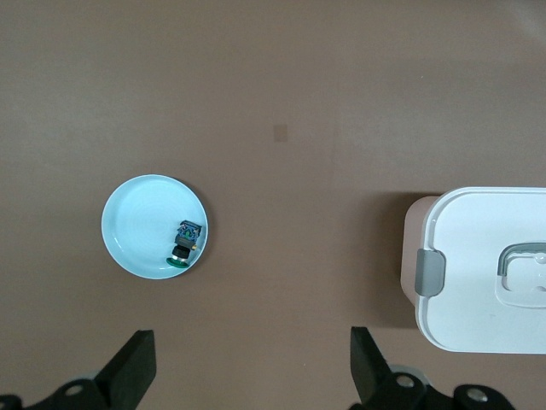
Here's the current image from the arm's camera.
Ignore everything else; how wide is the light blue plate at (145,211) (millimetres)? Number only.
181

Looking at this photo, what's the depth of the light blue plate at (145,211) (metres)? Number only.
0.583

